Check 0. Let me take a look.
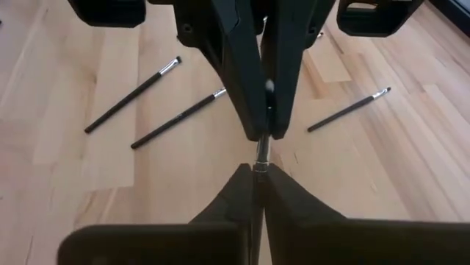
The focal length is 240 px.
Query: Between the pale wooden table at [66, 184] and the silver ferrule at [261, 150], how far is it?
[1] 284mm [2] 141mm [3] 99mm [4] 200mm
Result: [4]
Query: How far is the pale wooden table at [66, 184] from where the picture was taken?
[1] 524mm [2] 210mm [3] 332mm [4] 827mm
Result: [2]
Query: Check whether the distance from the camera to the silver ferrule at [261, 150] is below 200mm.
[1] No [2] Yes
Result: [2]
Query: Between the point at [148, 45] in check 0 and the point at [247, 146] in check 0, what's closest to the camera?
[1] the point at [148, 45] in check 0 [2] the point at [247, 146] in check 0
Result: [2]
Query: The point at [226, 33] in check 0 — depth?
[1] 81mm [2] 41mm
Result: [1]
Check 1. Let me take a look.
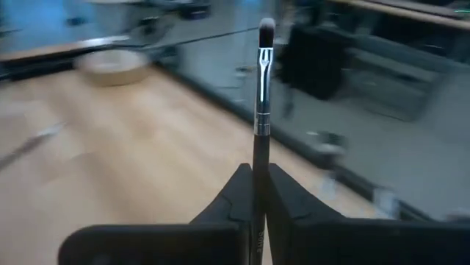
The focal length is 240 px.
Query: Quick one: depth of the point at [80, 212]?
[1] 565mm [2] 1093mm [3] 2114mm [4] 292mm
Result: [4]
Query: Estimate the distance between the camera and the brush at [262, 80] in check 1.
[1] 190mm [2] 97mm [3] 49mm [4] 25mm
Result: [2]
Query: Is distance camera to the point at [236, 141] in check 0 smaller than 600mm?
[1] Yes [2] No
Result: [1]
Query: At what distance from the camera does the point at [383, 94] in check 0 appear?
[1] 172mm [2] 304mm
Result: [2]
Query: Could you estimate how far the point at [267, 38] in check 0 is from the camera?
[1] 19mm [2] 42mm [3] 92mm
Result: [3]
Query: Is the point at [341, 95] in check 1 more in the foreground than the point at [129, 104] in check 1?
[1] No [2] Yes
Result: [1]
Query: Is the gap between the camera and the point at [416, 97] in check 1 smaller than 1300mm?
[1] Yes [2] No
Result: [2]
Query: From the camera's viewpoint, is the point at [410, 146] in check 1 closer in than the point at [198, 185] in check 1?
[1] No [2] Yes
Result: [1]
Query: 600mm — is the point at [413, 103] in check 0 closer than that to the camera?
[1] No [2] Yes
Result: [2]
